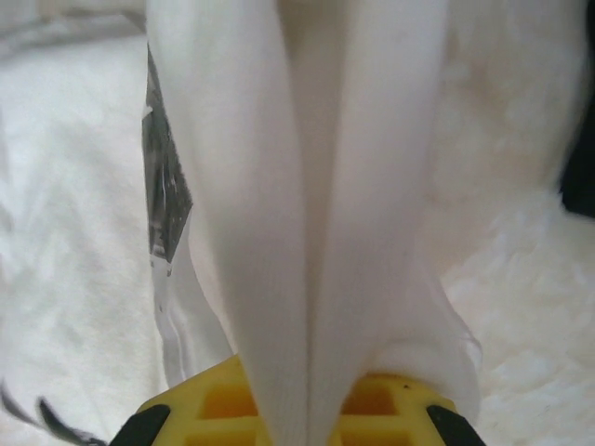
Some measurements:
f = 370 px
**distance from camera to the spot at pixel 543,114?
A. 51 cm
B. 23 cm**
B

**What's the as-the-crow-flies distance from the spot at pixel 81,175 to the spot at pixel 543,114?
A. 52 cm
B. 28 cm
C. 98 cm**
B

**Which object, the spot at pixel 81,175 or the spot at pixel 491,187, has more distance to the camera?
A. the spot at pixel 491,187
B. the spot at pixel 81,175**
A

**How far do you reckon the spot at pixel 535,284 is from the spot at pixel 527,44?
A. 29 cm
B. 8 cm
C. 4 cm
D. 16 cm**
D

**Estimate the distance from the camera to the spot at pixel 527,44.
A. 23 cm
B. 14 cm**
A

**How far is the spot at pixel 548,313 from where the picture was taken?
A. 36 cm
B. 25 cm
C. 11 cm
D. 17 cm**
B

